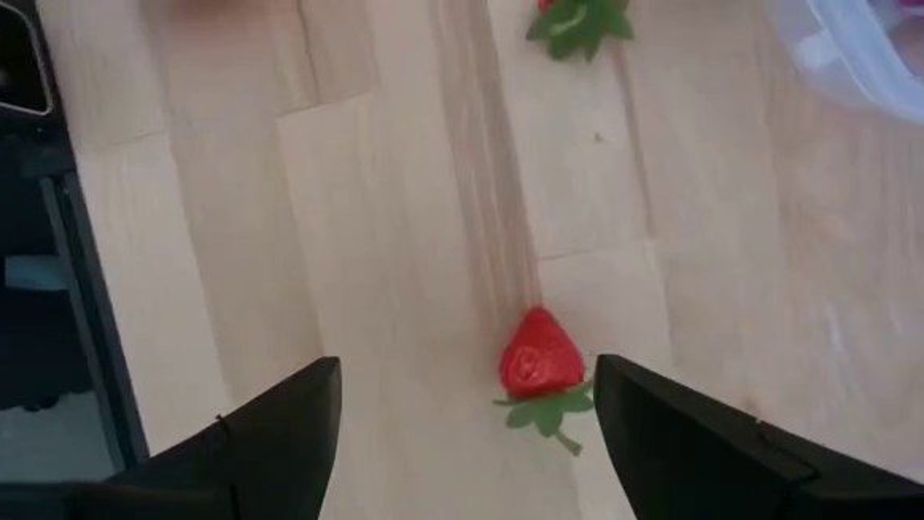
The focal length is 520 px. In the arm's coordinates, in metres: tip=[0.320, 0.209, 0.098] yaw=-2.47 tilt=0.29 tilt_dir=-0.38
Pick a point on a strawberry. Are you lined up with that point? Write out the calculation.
Strawberry: pixel (538, 353)
Going straight down, the gripper lands at: (480, 307)
Offset right in the picture ≈ 0.021 m
Offset up in the picture ≈ -0.013 m
Picture right, in the arm's axes = (cos(yaw), sin(yaw)) = (cos(-2.47), sin(-2.47)) = (-0.783, -0.622)
Picture up, in the arm's axes = (-sin(yaw), cos(yaw)) = (0.622, -0.783)
Move = offset right × picture right + offset up × picture up = 0.021 × (-0.783, -0.622) + (-0.013) × (0.622, -0.783) = (-0.025, -0.003) m
Target = tip + move = (0.320, 0.209) + (-0.025, -0.003) = (0.295, 0.206) m
Length of the move = √((-0.025)² + (-0.003)²) = 0.025 m
Lined up (within 0.02 m)? 0.025 ≥ 0.02, so no
